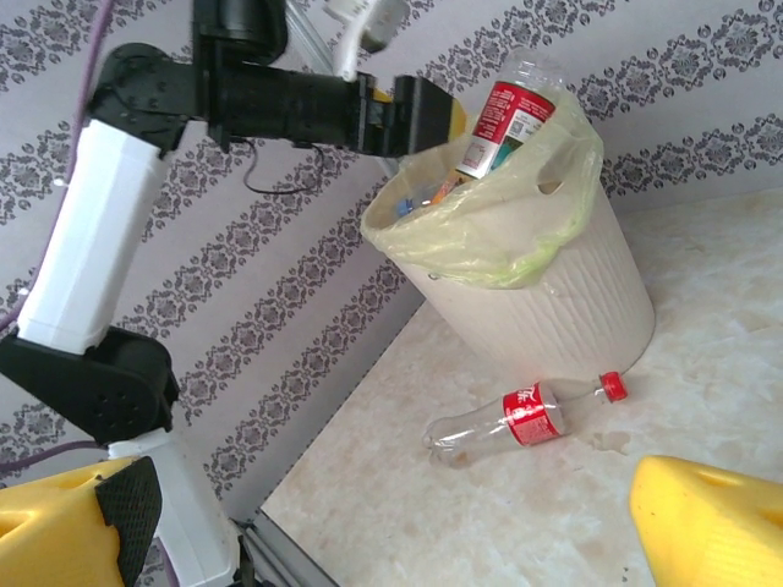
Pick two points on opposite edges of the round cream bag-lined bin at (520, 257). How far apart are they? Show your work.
Actual size ≈ 22.2 cm
Edges: (428, 300), (617, 223)
Size in the image = √((617 - 428)² + (300 - 223)²) = 204 px
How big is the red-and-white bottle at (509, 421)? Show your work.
Actual size ≈ 23.6 cm
Edges: (430, 448), (623, 384)
Size in the image = √((623 - 430)² + (448 - 384)²) = 203 px
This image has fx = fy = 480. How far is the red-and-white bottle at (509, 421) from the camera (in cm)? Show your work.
Distance = focal length × actual size / size in the image = 480 × 23.6 / 203 = 55.8 cm
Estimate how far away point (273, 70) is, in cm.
37.0
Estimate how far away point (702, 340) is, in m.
0.525
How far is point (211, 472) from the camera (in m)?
0.827
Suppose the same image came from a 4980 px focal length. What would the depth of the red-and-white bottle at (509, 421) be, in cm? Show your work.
Distance = focal length × actual size / size in the image = 4980 × 23.6 / 203 = 579.0 cm
